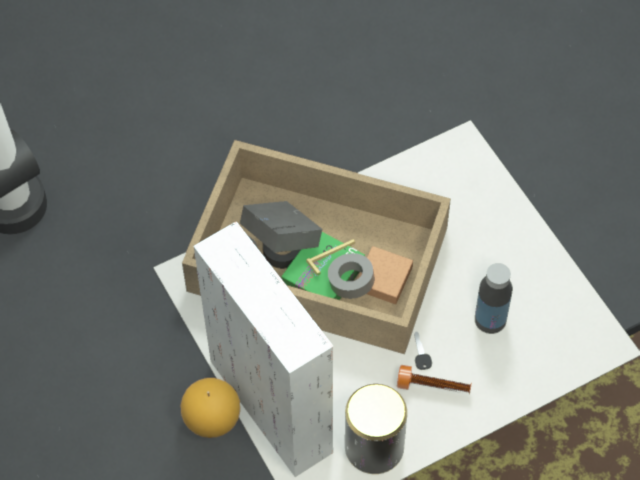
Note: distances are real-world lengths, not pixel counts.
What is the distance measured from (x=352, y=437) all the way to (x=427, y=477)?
94.8 centimetres

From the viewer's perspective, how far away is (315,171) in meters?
2.120

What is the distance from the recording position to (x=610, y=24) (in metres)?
2.334

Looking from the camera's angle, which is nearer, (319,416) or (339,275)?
(319,416)

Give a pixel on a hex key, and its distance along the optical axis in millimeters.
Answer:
(326, 254), 2091 millimeters

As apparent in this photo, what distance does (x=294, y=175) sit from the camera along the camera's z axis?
214.5 centimetres

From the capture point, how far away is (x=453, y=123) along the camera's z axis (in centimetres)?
224.5

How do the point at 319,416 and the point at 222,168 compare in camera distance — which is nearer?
the point at 319,416

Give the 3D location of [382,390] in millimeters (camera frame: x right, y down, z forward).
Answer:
(74, 179, 1907)

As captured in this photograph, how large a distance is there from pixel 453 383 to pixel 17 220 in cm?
61.8

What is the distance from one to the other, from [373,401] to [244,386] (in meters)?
0.164

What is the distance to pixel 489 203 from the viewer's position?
7.129 feet

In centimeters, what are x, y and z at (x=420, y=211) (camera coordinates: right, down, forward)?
(13.3, -3.8, 212.0)

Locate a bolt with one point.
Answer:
[428, 381]

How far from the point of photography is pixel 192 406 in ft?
6.408

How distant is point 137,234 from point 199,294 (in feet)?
0.426

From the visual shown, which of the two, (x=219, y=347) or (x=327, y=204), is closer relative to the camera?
(x=219, y=347)

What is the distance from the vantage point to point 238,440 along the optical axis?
78.62 inches

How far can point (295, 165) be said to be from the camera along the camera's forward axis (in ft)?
6.968
